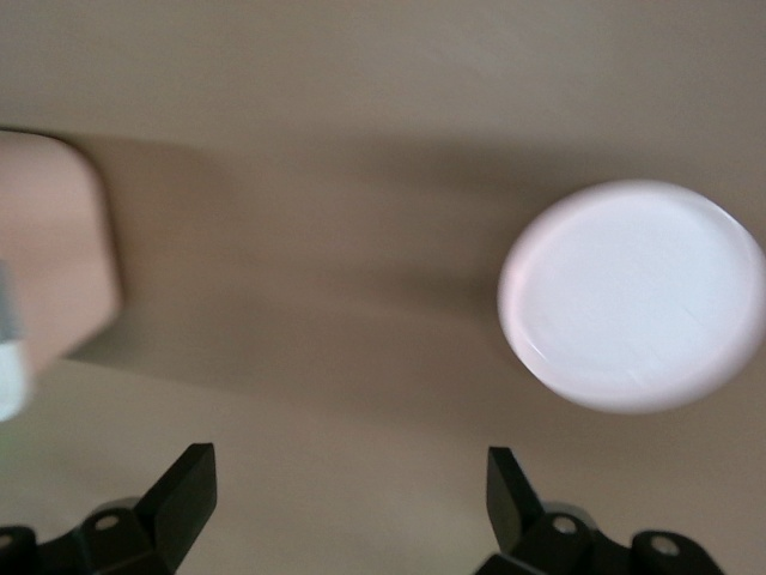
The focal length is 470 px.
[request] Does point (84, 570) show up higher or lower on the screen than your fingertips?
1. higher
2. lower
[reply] 2.
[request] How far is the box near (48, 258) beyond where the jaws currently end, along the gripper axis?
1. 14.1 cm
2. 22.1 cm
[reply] 2.
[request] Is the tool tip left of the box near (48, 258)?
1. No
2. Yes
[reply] 1.
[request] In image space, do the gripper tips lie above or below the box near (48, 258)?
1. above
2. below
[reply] 2.
